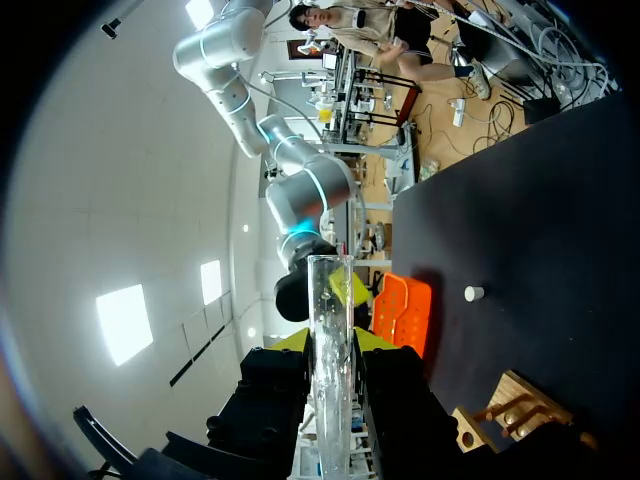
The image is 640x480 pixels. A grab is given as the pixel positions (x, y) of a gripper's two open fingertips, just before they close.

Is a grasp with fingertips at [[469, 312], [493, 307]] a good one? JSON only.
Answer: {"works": false, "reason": "misses"}

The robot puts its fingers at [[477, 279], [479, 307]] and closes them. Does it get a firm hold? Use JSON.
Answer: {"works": true}

